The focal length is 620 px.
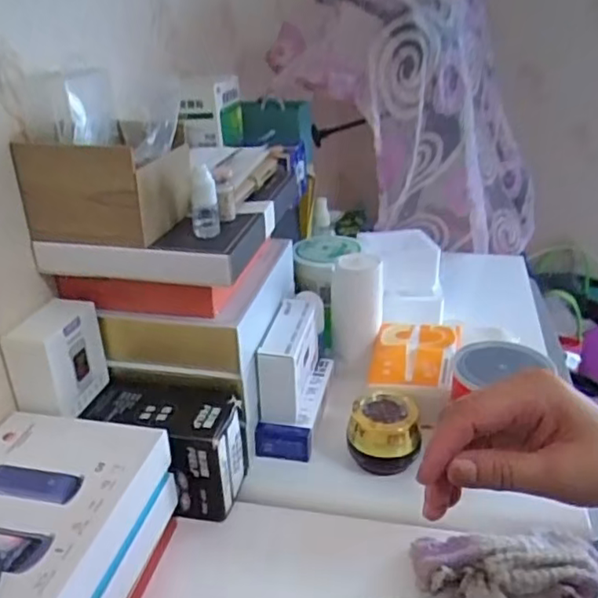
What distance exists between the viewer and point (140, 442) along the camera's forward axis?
1.472 feet

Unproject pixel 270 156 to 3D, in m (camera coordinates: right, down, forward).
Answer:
(-0.030, -0.151, 0.657)

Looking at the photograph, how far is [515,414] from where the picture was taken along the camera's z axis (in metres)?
0.318

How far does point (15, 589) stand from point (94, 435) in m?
0.129

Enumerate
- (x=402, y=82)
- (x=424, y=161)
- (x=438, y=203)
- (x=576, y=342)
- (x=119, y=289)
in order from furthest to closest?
(x=576, y=342), (x=438, y=203), (x=424, y=161), (x=402, y=82), (x=119, y=289)

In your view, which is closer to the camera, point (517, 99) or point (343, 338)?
point (343, 338)

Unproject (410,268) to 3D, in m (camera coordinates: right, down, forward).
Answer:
(0.135, -0.038, 0.757)

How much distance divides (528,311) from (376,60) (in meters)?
0.458

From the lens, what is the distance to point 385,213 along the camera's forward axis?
0.907 m

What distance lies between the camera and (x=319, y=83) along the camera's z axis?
739 millimetres

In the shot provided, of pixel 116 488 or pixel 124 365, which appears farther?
pixel 124 365

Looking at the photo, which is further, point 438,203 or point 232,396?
point 438,203

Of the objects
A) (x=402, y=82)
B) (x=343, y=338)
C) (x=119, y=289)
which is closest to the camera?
(x=119, y=289)

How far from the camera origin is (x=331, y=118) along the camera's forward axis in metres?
1.159

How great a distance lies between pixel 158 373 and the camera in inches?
21.32

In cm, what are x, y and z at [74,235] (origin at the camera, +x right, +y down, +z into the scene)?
(-17.6, -4.9, 48.7)

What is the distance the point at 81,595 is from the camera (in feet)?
1.157

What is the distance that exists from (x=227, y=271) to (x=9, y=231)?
16.8cm

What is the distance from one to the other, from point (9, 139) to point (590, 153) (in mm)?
1416

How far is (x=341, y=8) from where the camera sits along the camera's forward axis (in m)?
0.762

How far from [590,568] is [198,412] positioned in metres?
0.315

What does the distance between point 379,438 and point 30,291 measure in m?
0.317

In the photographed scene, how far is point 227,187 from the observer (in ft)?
1.729
